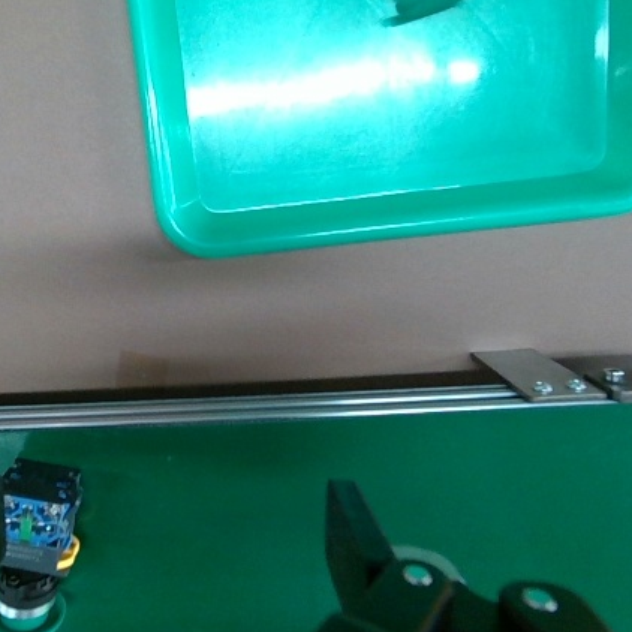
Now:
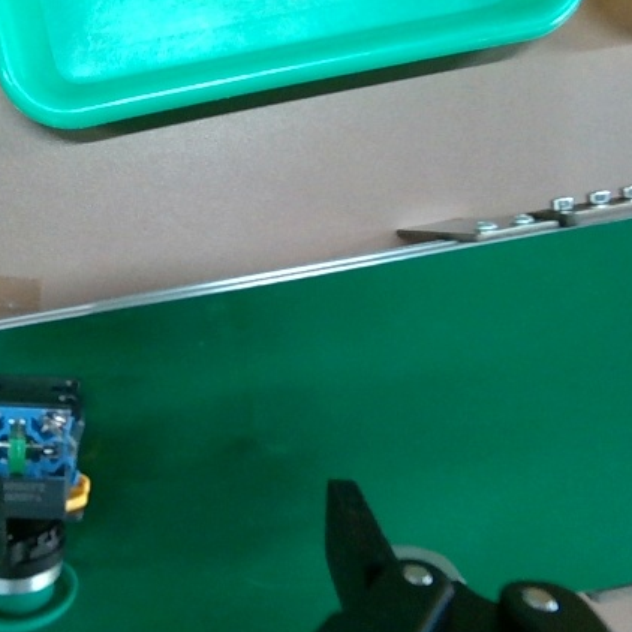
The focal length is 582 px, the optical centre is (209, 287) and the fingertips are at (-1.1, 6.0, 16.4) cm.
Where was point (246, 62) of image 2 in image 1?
[357, 213]
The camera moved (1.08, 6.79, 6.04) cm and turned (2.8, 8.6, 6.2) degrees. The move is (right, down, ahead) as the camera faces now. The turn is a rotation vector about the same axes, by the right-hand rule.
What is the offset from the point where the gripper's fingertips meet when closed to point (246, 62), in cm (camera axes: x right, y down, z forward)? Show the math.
In image 1: (357, 213)
Lens distortion: small
Corrected for the turn = (357, 213) rotated by (-2.8, -8.6, -6.2) degrees = (259, 233)
Parallax in y = 233 - 62 = 171 px
Pixels from centre = 233 - 287 = -54 px
Depth = (focal length * move down - pixels from centre * move ahead) / parallax = (582 * 6.79 - (-54) * 6.04) / 171 = (3951.78 - (-326.16)) / 171 = 4277.94 / 171 = 25.0 cm
Right of the camera = (x - centre x) * depth / focal length = (246 - 209) * 25.0 / 582 = 1.6 cm
Down from the camera = (y - centre y) * depth / focal length = (62 - 287) * 25.0 / 582 = -9.7 cm
Offset = (right, down, depth) - fingertips = (1.6, -9.7, 25.0) - (-1.1, 6.0, 16.4) = (2.7, -15.7, 8.6) cm
Between the fingers? no
